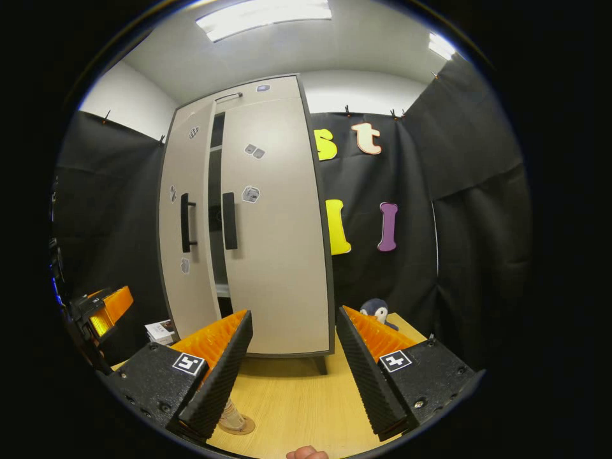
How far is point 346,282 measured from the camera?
3.122 feet

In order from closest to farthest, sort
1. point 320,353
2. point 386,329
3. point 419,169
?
point 386,329 < point 320,353 < point 419,169

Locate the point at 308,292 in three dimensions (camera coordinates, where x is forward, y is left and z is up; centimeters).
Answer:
(41.5, -0.8, -16.1)

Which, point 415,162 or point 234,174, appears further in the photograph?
point 415,162

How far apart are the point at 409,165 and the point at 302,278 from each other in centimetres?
102.7

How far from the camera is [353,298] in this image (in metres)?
0.95

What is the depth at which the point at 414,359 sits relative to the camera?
57mm

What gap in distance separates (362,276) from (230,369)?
966 millimetres

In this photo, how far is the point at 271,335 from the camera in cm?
40.0

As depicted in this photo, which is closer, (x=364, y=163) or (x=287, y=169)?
(x=287, y=169)

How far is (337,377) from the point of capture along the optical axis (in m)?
0.37

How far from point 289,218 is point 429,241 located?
0.93 m

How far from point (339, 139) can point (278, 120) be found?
25.54 inches

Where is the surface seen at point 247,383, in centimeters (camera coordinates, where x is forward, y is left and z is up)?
(34.6, 15.3, -49.3)

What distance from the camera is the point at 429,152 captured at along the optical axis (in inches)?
33.37

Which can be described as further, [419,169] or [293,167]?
[419,169]

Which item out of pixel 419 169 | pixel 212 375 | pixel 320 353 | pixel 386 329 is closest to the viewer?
pixel 212 375

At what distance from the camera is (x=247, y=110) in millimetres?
463

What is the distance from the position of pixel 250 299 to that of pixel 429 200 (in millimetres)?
1100

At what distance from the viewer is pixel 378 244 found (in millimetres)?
966

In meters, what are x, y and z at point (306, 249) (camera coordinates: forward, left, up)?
(0.425, -0.002, -0.050)

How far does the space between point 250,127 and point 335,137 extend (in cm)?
68.9

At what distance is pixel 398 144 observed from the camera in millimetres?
989
